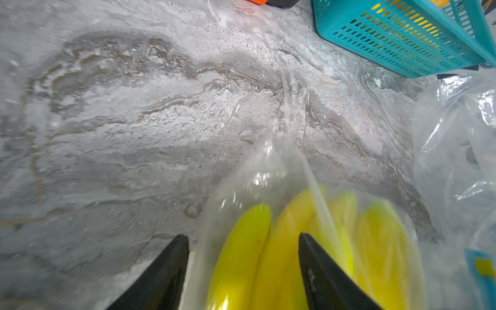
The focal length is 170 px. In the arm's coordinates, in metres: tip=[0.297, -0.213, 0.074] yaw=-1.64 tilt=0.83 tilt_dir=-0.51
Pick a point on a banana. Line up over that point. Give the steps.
Banana: at (231, 283)
Spot straight below the gripper: (213, 227)
Offset right in the picture ≈ 0.004 m
Offset up in the picture ≈ -0.028 m
Picture right, in the arm's axes = (cos(yaw), sin(yaw)) = (cos(-1.64), sin(-1.64)) = (-0.069, -0.998)
Picture up, in the arm's axes = (-sin(yaw), cos(yaw)) = (0.998, -0.069)
Move = offset right · picture right + offset up · picture up = 0.004 · (-0.069, -0.998) + (-0.028) · (0.998, -0.069) = (-0.028, -0.002) m
Target = tip + move = (0.297, -0.213) + (-0.028, -0.002) = (0.269, -0.215) m
Length of the move = √((-0.028)² + (-0.002)²) = 0.028 m
Lined up before moving (within 0.02 m)? 0.028 ≥ 0.02, so no
